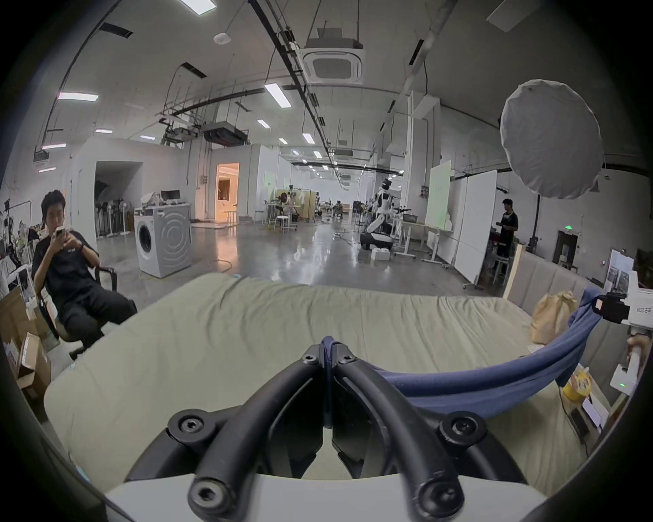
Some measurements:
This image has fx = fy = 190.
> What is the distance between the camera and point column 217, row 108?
~4.67 m
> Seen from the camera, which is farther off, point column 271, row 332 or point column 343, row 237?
point column 343, row 237
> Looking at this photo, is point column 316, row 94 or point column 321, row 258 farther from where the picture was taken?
point column 316, row 94
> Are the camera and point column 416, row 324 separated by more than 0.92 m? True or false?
false
